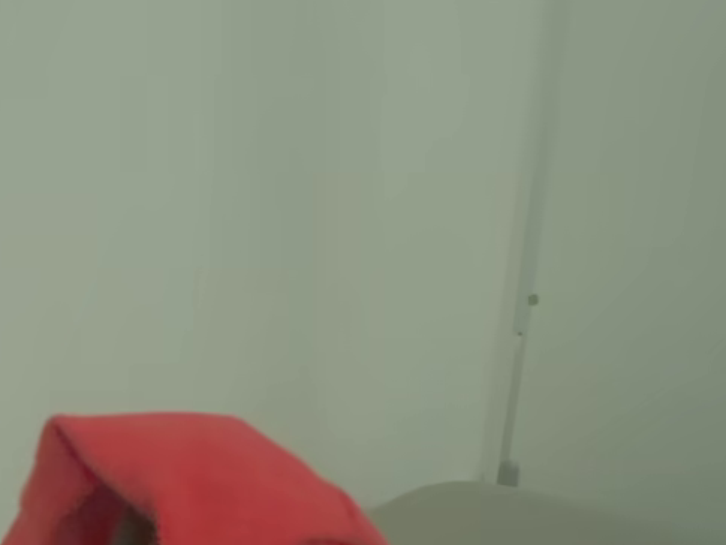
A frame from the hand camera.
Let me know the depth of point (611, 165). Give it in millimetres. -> around 1086 mm
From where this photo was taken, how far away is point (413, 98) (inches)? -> around 33.3 in
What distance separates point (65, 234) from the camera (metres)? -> around 0.526 m
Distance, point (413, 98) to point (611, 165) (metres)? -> around 0.360 m
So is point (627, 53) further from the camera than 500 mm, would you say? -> yes
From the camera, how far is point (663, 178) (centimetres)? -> around 105.6 cm
